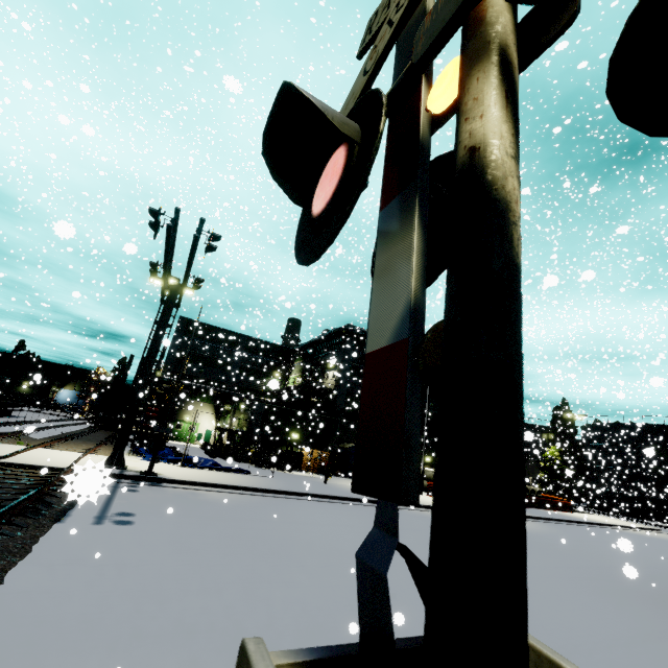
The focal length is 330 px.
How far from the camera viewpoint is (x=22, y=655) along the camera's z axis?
354cm

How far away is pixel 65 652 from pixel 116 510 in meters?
6.41

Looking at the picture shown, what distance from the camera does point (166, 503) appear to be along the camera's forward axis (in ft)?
35.7

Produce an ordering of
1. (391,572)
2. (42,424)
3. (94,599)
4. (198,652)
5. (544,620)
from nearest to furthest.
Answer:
1. (198,652)
2. (94,599)
3. (544,620)
4. (391,572)
5. (42,424)

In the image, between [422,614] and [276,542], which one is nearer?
[422,614]

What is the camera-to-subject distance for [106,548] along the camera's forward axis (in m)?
6.62

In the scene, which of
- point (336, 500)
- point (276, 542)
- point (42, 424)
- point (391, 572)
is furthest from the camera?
point (42, 424)

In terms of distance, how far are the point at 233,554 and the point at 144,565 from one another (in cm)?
189

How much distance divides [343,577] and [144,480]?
10.1m

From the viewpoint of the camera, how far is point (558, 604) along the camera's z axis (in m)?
7.82

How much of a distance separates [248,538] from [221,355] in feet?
126

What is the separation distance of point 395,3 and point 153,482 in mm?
16050

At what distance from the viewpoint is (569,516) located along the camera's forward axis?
28906mm

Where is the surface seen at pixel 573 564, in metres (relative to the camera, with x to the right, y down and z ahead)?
(8.79, 8.45, 12.26)

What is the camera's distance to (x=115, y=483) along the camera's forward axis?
1250 cm

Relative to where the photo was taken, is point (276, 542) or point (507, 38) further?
point (276, 542)

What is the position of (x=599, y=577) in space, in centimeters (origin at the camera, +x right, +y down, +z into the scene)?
(871, 799, 1095)

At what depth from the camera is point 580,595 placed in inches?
346

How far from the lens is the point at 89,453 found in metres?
17.1

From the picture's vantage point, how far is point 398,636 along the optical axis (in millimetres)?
5227

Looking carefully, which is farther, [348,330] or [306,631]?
[348,330]

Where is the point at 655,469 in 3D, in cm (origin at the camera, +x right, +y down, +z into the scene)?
(4164, 1748, 4319)

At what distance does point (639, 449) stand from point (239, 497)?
55.4 meters
